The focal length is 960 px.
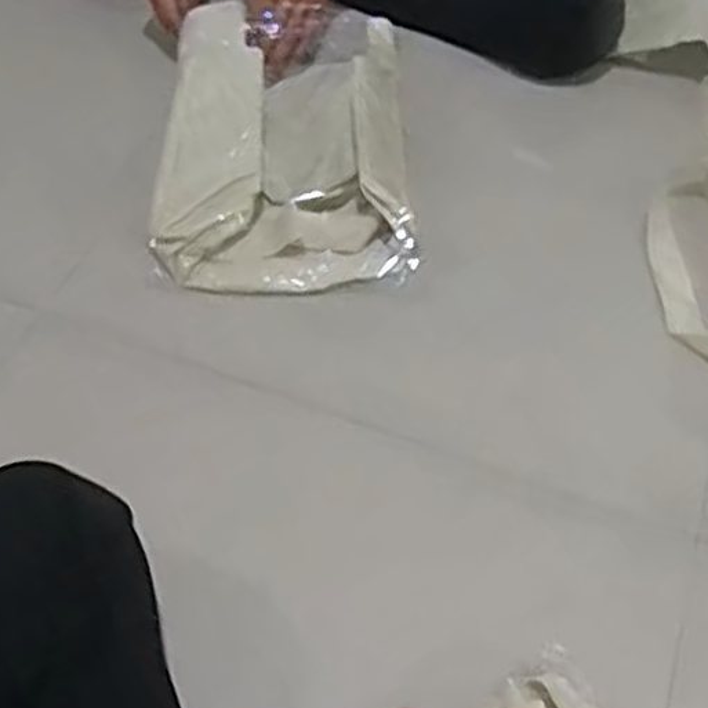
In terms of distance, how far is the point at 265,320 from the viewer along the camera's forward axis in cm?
85.0

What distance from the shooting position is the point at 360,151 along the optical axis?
0.923 m

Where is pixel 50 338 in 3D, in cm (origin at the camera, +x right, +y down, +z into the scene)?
(-26.4, -1.4, 84.0)

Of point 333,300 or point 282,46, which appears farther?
point 282,46

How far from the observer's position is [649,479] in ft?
2.445

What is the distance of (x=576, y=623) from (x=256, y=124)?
53.3cm

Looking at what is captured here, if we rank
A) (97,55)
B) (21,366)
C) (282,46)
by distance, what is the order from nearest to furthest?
(21,366), (282,46), (97,55)

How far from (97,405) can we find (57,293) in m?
0.135

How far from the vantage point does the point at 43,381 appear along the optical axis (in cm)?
81.3

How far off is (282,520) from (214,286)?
0.781ft

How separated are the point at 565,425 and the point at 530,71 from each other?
45.6 centimetres

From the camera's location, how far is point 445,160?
967mm

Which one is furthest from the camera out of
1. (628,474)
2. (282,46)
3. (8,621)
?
(282,46)

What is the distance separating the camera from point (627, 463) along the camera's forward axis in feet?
2.455

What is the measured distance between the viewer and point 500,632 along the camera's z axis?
672 millimetres

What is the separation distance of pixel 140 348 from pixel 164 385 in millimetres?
45

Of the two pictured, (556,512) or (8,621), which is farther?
(556,512)

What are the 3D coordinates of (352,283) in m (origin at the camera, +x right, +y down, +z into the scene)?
(-0.001, -0.063, 0.864)

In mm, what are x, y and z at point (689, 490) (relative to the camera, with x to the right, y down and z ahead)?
(260, 106, 748)

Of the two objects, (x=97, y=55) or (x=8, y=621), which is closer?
(x=8, y=621)

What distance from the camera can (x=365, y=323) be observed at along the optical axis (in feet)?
2.758

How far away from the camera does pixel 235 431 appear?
786mm

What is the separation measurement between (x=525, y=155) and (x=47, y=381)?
0.526 m
